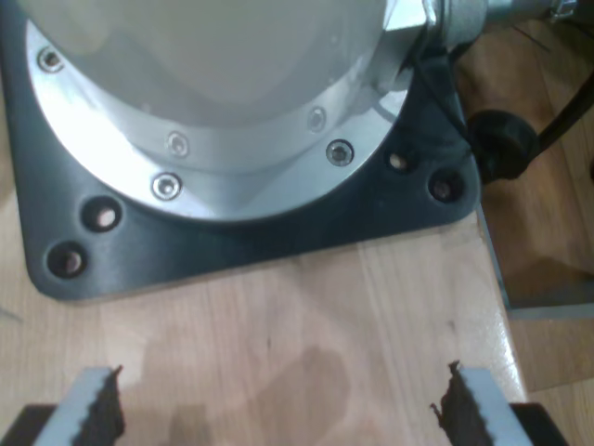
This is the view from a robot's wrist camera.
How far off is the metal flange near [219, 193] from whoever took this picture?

about 17.0 centimetres

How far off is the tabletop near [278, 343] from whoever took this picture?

about 18.0 centimetres

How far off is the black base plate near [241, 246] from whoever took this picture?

about 17.9 centimetres

